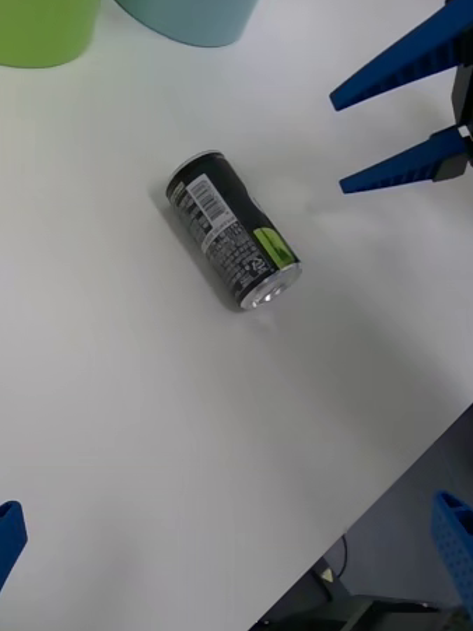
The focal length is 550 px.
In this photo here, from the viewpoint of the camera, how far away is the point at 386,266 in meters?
0.495

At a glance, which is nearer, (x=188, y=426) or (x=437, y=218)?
(x=188, y=426)

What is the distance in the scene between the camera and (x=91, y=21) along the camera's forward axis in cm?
45.2

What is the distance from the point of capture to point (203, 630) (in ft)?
0.919

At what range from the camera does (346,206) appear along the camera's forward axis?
515mm

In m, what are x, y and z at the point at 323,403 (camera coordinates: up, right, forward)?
(-0.063, 0.062, 0.388)

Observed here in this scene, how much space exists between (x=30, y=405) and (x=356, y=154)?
408 millimetres

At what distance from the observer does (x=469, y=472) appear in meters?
1.584

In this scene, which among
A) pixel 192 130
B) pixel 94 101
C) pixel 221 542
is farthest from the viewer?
pixel 192 130

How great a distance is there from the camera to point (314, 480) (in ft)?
1.158

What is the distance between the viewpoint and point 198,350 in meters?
0.370

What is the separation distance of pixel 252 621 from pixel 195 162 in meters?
0.293

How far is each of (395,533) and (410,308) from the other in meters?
1.083

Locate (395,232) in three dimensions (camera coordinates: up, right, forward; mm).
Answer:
(77, 150, 525)

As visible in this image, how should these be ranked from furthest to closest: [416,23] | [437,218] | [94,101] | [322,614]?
[416,23], [322,614], [437,218], [94,101]

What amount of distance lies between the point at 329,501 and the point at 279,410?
0.068m

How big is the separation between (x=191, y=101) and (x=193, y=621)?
0.414 metres

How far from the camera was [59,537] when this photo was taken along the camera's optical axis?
27.7cm

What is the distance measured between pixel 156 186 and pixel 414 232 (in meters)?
0.258

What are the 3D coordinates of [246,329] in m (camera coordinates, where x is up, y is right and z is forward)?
(-0.011, 0.008, 0.396)

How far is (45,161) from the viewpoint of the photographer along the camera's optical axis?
0.400 m

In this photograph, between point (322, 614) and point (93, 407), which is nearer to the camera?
point (93, 407)
